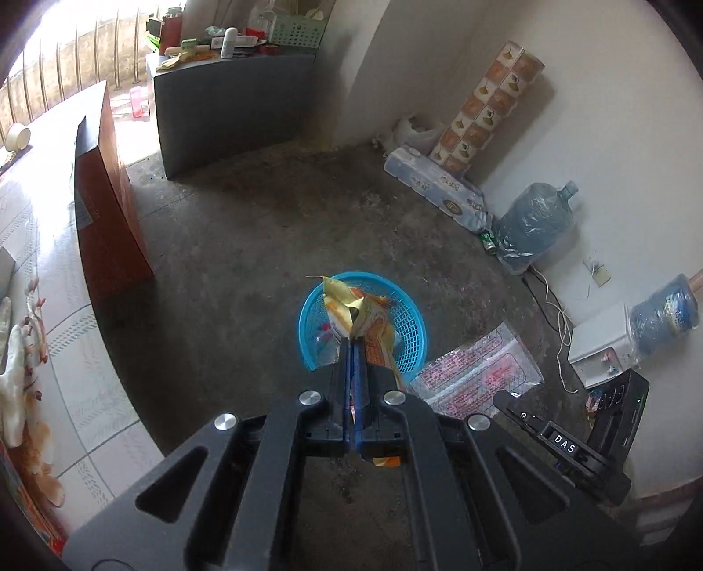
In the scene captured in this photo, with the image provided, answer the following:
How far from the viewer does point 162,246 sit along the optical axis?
0.634 metres

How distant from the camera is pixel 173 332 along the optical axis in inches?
21.60

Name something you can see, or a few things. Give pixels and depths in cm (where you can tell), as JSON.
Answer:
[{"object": "wrapped water jug", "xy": [536, 220]}, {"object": "green can", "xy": [489, 240], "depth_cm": 105.9}, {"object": "yellow snack packet", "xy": [347, 308]}, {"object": "concrete floor", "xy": [264, 229], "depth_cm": 77.4}, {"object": "grey cabinet", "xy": [229, 110], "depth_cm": 68.9}]

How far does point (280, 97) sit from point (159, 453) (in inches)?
44.42

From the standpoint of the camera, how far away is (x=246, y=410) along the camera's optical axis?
0.530 meters

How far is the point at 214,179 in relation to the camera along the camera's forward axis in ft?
2.625

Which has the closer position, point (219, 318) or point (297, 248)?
point (219, 318)

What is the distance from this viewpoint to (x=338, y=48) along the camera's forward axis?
2.474ft

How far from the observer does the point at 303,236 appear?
80.8cm

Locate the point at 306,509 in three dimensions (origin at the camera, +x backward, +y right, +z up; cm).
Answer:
(-45.4, -11.2, -52.8)

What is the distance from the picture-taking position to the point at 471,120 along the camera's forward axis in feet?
2.973

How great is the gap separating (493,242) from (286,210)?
0.852m

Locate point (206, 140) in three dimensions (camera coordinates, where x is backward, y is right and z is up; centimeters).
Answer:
(-72.9, -50.1, 47.5)

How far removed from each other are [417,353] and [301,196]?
25.48 inches

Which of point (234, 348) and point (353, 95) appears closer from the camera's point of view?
point (234, 348)

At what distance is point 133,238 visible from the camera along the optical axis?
0.454 m

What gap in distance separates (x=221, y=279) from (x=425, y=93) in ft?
4.045
